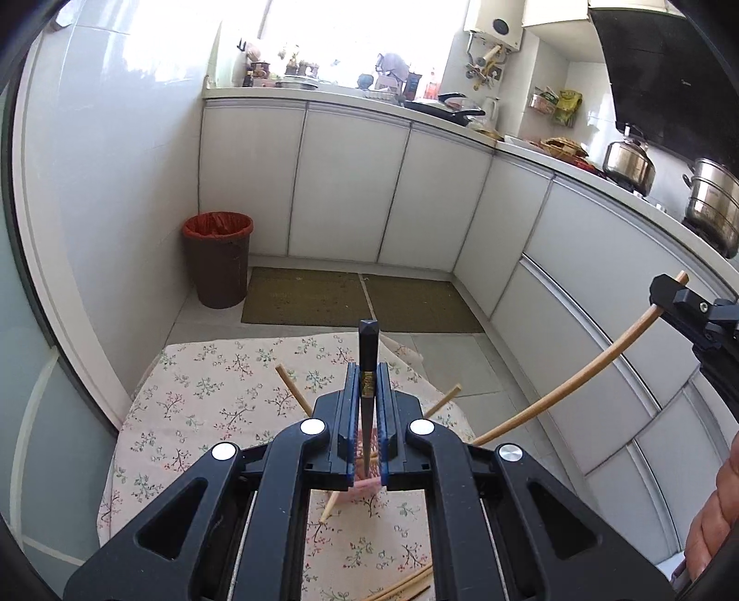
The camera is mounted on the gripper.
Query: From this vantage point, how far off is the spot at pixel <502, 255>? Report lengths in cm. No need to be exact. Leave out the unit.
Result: 103
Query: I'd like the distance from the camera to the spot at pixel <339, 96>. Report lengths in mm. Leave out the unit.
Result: 816
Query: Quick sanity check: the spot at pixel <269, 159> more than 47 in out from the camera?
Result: No.
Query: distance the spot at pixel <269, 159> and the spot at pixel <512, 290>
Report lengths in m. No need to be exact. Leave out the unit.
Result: 1.03
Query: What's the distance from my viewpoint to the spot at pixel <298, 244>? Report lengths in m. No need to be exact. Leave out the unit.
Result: 1.17
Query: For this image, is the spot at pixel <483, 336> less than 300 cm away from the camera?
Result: Yes.
